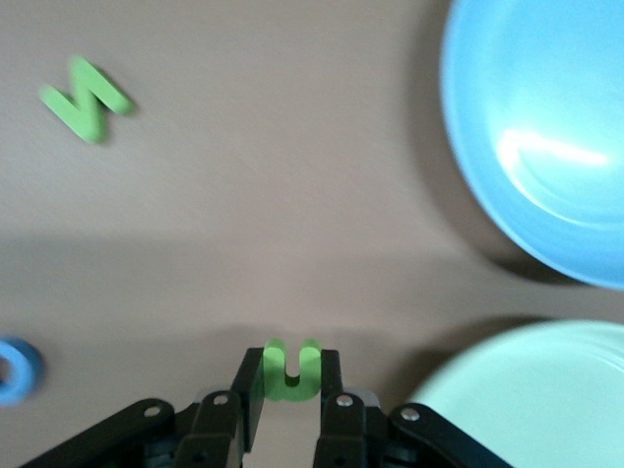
Of the surface at x=537, y=447 and the green U-shaped letter near x=292, y=389, the one sitting further away is the surface at x=537, y=447.
By my estimate, the surface at x=602, y=180 is 8 inches from the camera.
From the lens, the surface at x=484, y=193 is about 7 inches away.
The scene depth at the surface at x=257, y=116 is 8 inches.
The straight-line distance between the surface at x=287, y=352 and the green U-shaped letter near x=292, y=389 is 2 inches.
